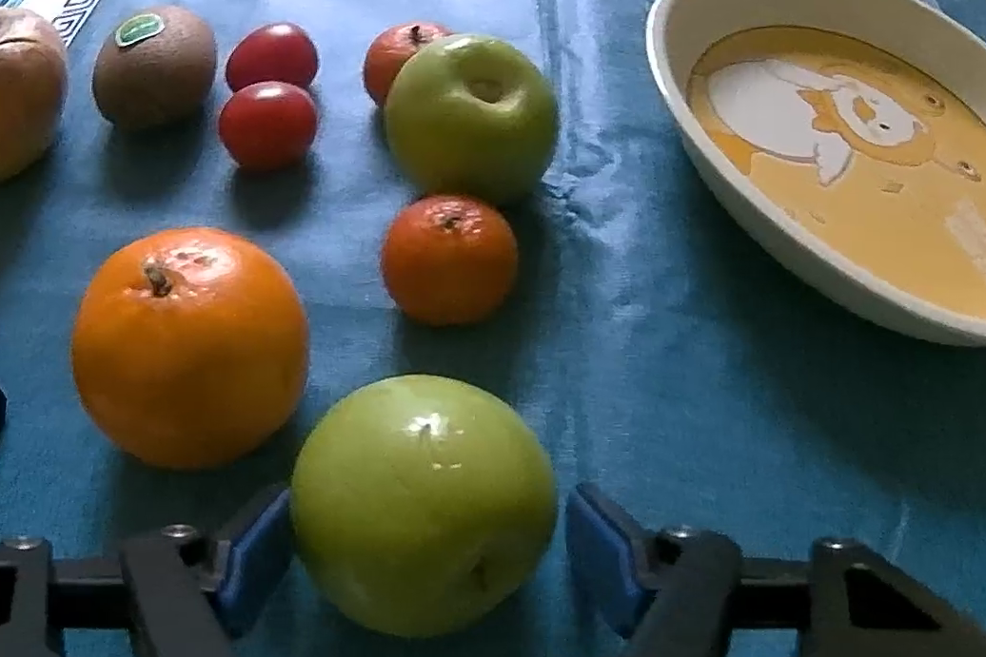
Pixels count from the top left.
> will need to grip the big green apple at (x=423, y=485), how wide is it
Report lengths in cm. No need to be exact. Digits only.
5
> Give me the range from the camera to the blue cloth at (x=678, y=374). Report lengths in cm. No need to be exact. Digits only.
19
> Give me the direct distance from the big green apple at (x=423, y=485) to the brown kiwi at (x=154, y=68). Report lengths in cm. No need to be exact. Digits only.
19
